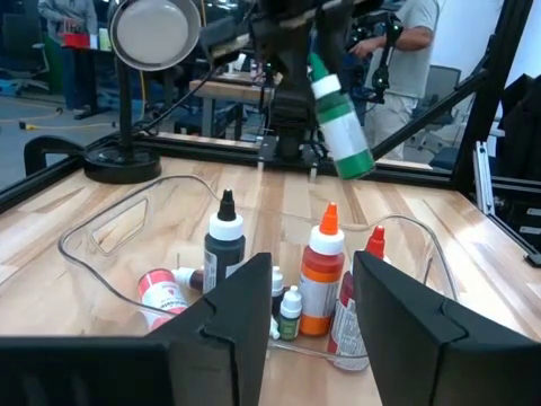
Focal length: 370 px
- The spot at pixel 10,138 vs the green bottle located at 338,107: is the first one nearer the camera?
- No.
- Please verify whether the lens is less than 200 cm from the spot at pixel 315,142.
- Yes.
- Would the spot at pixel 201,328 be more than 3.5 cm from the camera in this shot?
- Yes.
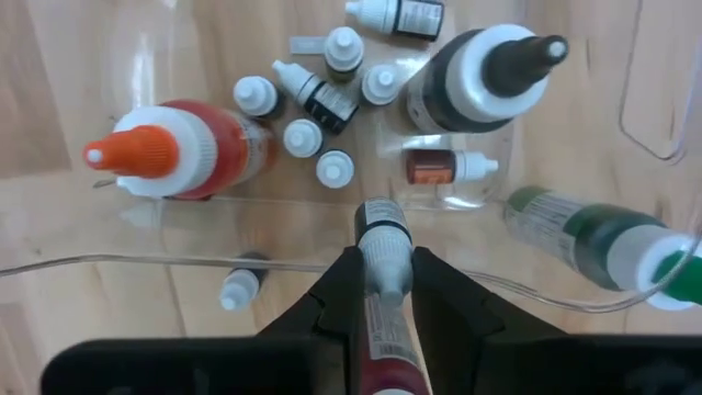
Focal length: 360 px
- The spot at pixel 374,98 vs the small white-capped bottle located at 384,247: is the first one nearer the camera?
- No.
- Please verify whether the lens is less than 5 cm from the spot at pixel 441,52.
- No.
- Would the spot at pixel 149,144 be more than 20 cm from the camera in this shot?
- No.
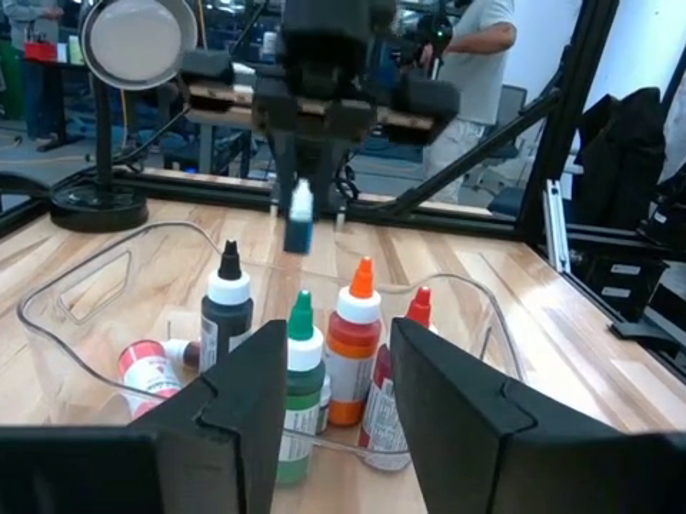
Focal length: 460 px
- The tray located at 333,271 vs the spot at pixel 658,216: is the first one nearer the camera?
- Yes.
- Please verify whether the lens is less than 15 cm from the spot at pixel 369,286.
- No.
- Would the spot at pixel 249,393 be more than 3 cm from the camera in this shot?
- Yes.
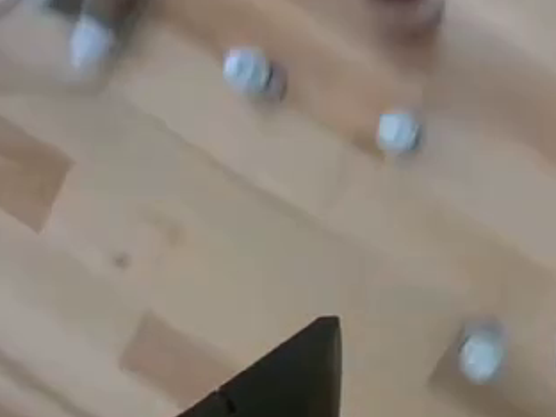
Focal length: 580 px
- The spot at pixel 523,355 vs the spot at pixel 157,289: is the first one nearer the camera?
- Yes.
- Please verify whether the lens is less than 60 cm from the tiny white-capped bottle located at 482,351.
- Yes.
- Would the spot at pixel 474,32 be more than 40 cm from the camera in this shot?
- No.
